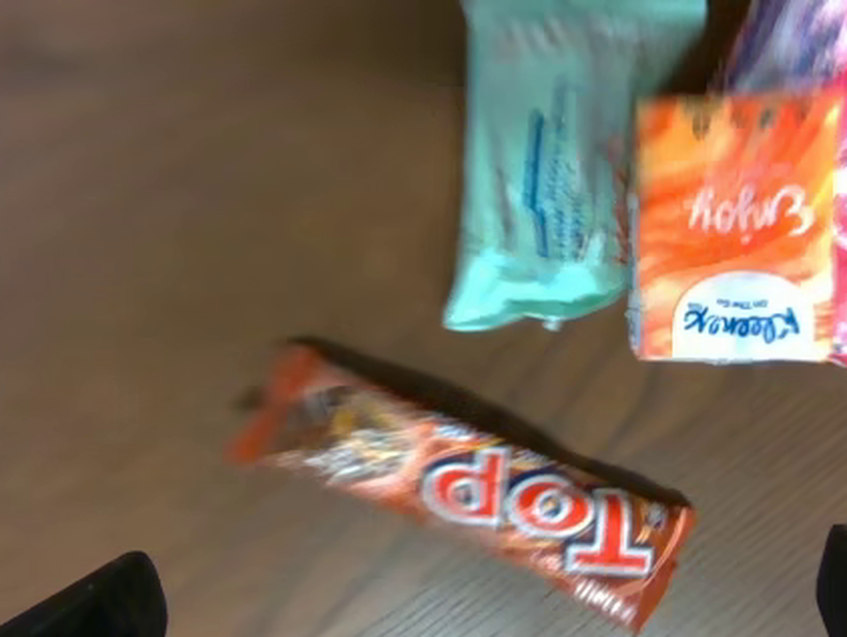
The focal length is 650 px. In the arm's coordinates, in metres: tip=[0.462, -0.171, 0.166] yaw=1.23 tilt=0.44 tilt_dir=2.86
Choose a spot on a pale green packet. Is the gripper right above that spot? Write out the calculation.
Pale green packet: pixel (571, 57)
Spot straight below the gripper: (487, 453)
Gap right in the picture ≈ 0.028 m
Gap up in the picture ≈ 0.139 m
Picture right, in the arm's axes = (cos(yaw), sin(yaw)) = (cos(1.23), sin(1.23)) = (0.334, 0.942)
Picture up, in the arm's axes = (-sin(yaw), cos(yaw)) = (-0.942, 0.334)
Move = gap right · picture right + gap up · picture up = 0.028 · (0.334, 0.942) + 0.139 · (-0.942, 0.334) = (-0.122, 0.073) m
New position = tip + move = (0.462, -0.171) + (-0.122, 0.073) = (0.340, -0.098) m
Length of the move = √((-0.122)² + 0.073²) = 0.142 m
Lined up (within 0.02 m)? 0.142 ≥ 0.02, so no
